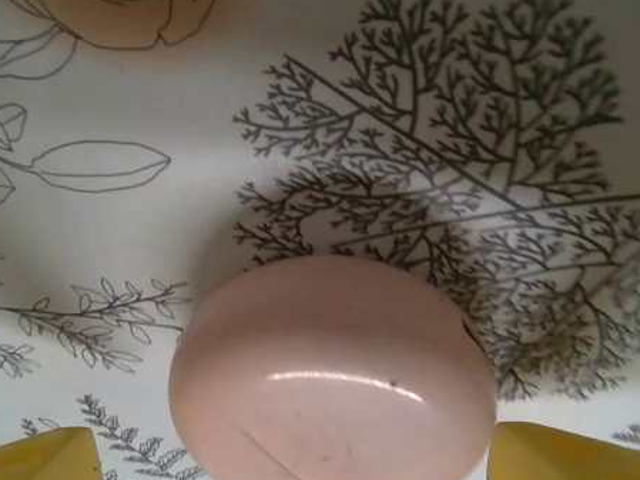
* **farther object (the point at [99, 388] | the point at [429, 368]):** point at [99, 388]
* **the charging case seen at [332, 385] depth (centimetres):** 7
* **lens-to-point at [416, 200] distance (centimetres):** 8
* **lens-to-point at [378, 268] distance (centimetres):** 8
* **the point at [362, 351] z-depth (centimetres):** 7
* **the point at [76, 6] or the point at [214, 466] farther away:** point at [214, 466]
